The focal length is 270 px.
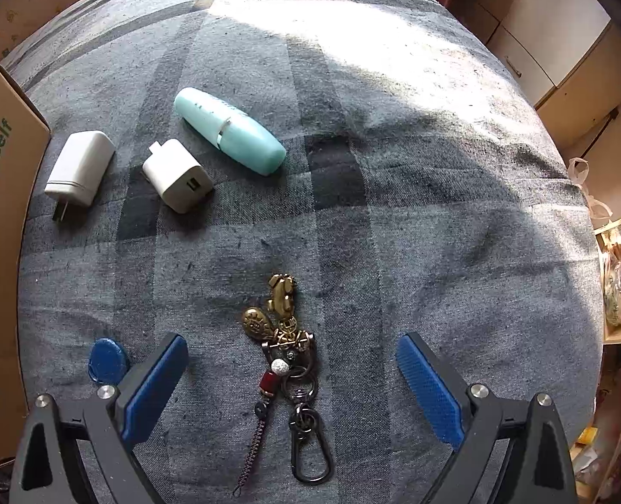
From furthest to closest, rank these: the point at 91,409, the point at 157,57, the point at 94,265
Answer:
the point at 157,57, the point at 94,265, the point at 91,409

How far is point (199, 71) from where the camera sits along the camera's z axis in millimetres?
164

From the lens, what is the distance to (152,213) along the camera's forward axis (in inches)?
5.17

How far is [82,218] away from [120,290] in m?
0.065

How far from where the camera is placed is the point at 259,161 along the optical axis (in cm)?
12.9

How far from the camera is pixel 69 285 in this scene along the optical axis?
114 mm

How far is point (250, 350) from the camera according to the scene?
11.7cm

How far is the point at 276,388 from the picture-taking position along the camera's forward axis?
11.2 centimetres

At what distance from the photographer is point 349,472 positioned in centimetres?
10.1

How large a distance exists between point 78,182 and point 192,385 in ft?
0.469

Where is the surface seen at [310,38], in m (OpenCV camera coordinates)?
(0.004, -0.189, 0.179)

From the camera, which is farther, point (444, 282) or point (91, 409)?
point (444, 282)

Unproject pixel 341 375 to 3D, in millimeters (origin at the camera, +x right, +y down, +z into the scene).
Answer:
(15, 58, 115)

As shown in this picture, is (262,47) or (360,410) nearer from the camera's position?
(360,410)

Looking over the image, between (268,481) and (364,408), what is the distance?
6.5 centimetres

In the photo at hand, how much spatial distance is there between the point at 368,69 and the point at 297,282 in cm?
17.1

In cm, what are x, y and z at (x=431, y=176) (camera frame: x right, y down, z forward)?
(7.1, -4.4, 14.0)

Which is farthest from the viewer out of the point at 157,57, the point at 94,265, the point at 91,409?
the point at 157,57

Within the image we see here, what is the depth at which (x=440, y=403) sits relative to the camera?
0.230ft

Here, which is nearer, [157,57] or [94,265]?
[94,265]

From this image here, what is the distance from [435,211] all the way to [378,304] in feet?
0.200

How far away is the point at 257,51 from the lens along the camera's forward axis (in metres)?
0.173

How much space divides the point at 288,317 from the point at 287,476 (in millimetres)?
87
